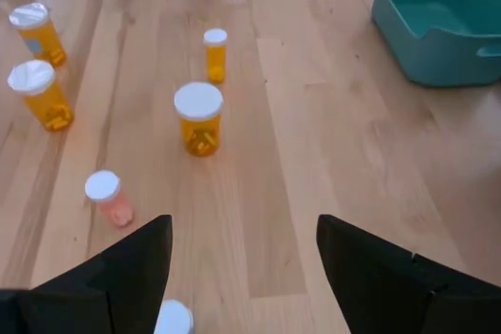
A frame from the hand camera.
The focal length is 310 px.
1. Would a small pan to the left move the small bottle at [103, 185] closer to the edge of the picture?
no
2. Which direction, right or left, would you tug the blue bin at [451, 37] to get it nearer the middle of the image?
left
